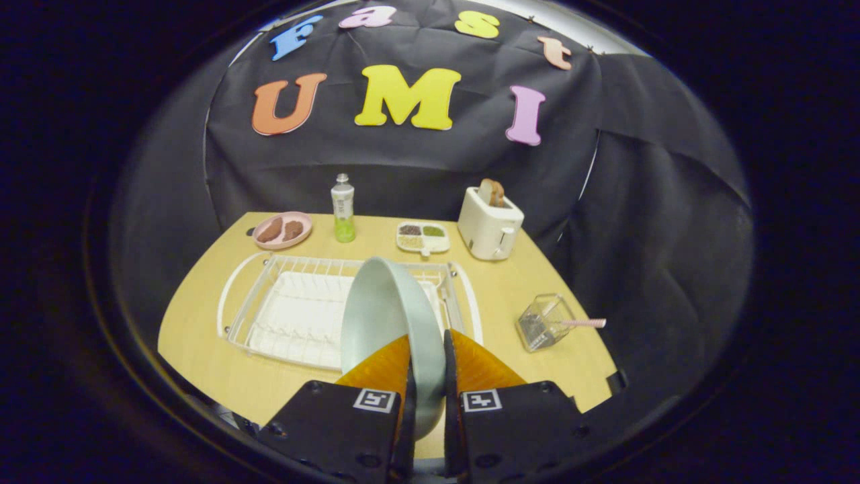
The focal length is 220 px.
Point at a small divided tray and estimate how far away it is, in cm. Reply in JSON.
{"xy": [422, 237], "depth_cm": 67.6}
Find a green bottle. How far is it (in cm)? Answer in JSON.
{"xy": [342, 210], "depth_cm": 55.9}
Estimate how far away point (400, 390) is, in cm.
7.4
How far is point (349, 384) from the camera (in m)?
0.07
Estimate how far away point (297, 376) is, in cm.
23.2
